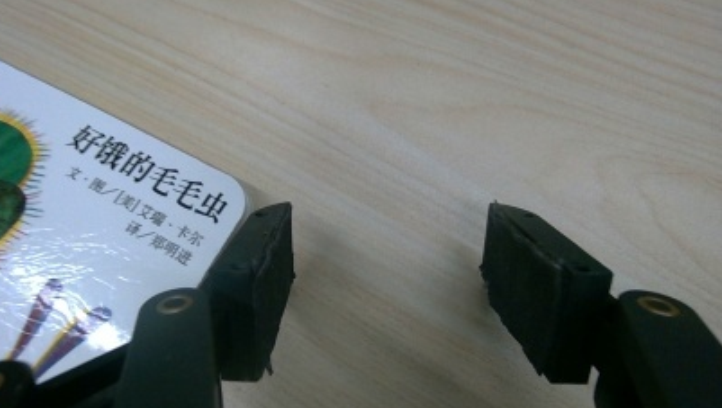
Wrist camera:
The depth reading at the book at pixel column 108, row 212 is 0.111 m.
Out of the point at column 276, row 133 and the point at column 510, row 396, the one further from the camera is the point at column 276, row 133.
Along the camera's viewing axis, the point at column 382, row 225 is 0.117 m out.
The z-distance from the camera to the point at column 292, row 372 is 0.102 m.
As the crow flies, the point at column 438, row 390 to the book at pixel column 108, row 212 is 0.104 m.
